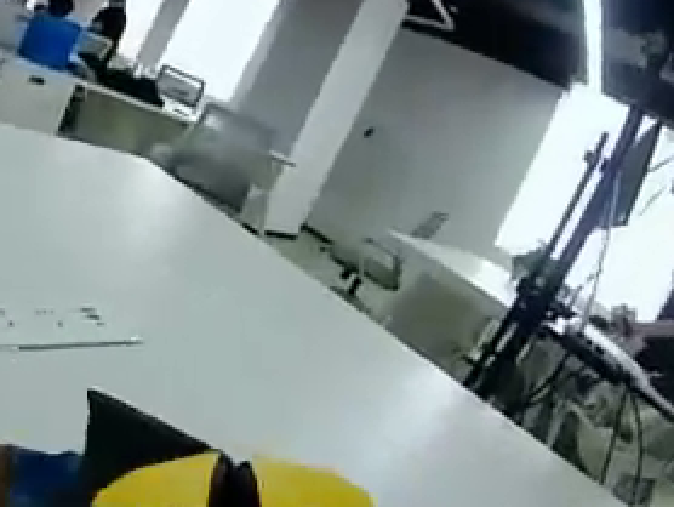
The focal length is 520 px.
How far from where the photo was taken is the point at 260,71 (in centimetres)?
444.1

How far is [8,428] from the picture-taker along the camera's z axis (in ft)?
0.708

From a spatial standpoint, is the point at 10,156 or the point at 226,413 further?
the point at 10,156

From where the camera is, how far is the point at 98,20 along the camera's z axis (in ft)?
12.985

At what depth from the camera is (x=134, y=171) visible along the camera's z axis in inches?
34.86

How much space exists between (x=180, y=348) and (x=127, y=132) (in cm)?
243.6

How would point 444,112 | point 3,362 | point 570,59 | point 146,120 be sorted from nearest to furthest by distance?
1. point 3,362
2. point 146,120
3. point 570,59
4. point 444,112

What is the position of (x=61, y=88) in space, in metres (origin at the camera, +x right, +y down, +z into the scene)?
(-1.199, -0.747, 1.956)

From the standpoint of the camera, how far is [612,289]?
3.866 m

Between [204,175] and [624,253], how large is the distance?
3400mm

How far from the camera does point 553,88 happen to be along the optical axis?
178.47 inches

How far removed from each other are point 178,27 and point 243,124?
372.2 centimetres

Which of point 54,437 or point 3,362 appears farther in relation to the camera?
point 3,362

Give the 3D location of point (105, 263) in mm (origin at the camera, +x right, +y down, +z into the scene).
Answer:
(-227, 10, 468)

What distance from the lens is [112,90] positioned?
2.216 meters

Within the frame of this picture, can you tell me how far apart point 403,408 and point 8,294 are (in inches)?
15.53

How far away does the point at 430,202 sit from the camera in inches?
195.45

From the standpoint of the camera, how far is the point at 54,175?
62.7 centimetres

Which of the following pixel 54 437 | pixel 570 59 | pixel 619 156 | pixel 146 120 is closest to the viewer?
pixel 54 437

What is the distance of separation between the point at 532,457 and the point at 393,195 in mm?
4620

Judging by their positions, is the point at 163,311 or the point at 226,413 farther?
the point at 163,311

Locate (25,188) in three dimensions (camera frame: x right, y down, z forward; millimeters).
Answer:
(-366, -79, 523)

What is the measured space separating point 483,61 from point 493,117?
0.612 metres
